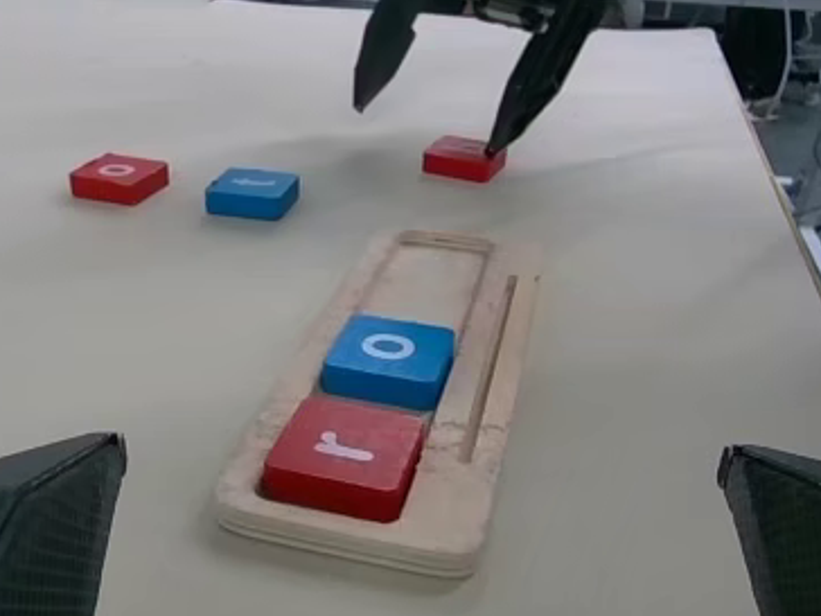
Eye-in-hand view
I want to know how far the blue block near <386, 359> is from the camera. 22.3 cm.
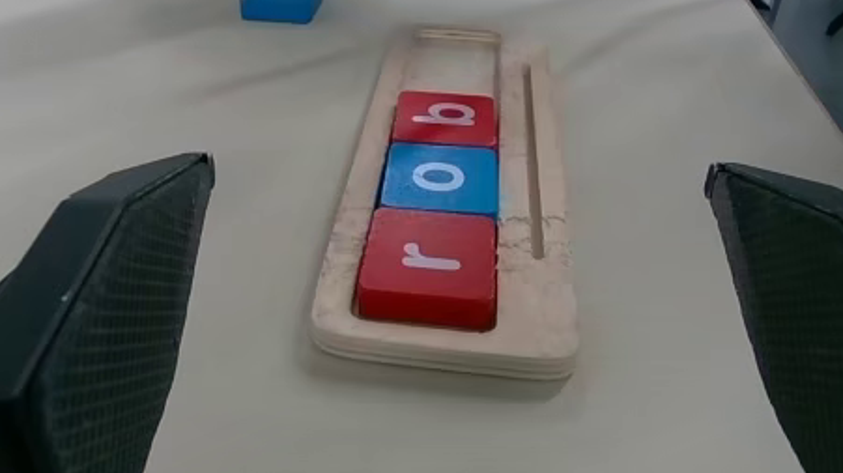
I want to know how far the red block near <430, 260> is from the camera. 16.5 cm.
